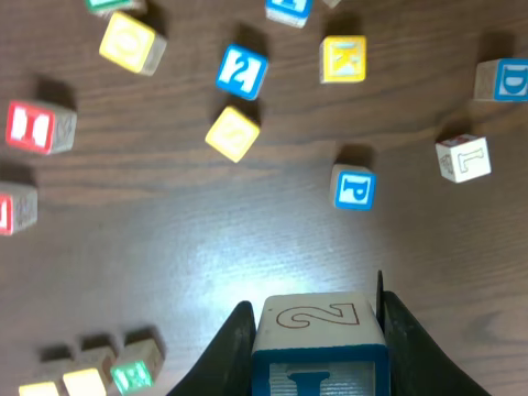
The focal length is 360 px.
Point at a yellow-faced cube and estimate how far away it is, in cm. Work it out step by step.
Location: (233, 133)
Opposite edges: (215, 121), (250, 146)
Apparent size = √((250 − 215)² + (146 − 121)²) = 43 px
True size ≈ 3.1 cm
Depth = focal length × true size / apparent size = 360 × 3.1 / 43 = 26.0 cm
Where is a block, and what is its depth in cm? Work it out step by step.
Location: (504, 84)
Opposite edges: (505, 58), (505, 101)
Apparent size = 101 − 58 = 43 px
True size ≈ 3.2 cm
Depth = focal length × true size / apparent size = 360 × 3.2 / 43 = 26.8 cm
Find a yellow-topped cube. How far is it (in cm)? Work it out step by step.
Location: (132, 45)
Opposite edges: (122, 65), (143, 23)
Apparent size = √((143 − 122)² + (65 − 23)²) = 47 px
True size ≈ 3.2 cm
Depth = focal length × true size / apparent size = 360 × 3.2 / 47 = 24.5 cm
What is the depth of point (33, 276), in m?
0.31
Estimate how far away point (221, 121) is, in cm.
26.2
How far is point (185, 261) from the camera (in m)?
0.32
